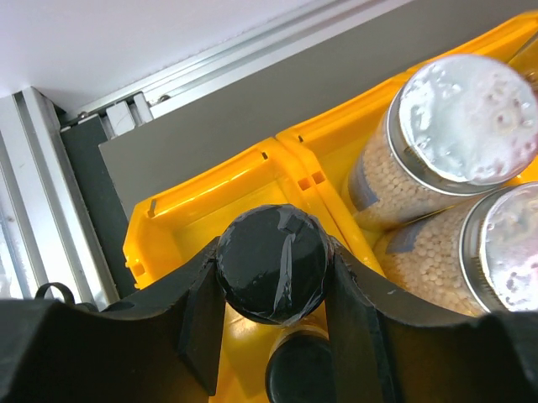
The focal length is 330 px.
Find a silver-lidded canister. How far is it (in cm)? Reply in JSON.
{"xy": [456, 134], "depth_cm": 12.7}
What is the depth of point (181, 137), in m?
0.298
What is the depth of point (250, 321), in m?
0.254
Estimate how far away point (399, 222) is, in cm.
20.9
